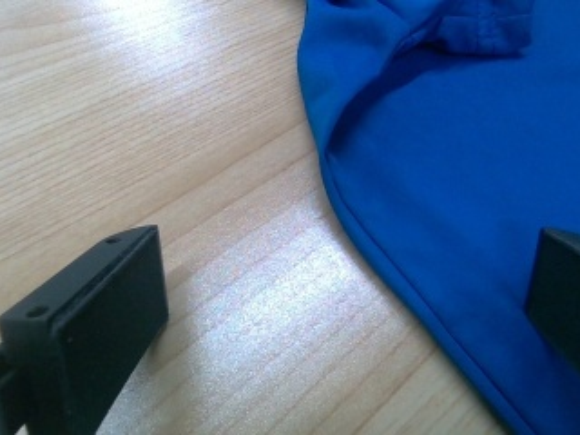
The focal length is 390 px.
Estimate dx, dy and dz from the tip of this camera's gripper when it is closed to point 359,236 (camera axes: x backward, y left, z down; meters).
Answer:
(0.011, -0.002, -0.003)

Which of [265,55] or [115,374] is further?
[265,55]

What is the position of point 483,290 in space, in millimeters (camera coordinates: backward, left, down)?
(-86, -44, 17)

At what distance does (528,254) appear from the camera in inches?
3.56

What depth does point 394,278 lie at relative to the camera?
100 mm

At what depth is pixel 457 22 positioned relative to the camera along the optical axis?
0.392 feet

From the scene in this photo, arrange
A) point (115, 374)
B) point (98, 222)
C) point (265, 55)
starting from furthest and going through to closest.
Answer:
point (265, 55)
point (98, 222)
point (115, 374)

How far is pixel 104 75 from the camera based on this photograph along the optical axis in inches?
5.54

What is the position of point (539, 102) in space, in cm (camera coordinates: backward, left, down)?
(-11.4, -7.5, -3.5)

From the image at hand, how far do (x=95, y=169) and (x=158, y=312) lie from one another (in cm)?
5.5

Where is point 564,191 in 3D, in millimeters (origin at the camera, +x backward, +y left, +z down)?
(-98, -72, -7)

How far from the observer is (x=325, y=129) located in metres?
0.10

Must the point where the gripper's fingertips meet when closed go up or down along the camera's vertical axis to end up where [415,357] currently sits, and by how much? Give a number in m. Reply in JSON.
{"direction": "down", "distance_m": 0.026}

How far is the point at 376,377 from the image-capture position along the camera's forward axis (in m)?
0.09

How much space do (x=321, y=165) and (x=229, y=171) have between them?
30mm

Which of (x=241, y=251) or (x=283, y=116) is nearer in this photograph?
(x=241, y=251)

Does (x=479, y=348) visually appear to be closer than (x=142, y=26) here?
Yes

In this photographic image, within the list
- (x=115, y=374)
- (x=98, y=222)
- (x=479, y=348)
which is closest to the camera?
(x=115, y=374)

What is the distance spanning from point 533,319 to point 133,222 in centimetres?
10.4

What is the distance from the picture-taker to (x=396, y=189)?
100 millimetres

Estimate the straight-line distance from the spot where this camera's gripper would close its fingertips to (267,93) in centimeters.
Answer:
5.9

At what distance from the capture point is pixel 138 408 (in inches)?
3.56

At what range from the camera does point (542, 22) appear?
0.14m

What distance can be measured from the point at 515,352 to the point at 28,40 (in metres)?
0.19

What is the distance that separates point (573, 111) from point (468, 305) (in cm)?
7.1

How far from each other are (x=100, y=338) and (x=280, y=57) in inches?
4.39

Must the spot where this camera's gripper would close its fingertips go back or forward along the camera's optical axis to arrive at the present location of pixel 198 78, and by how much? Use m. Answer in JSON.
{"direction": "forward", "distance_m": 0.025}
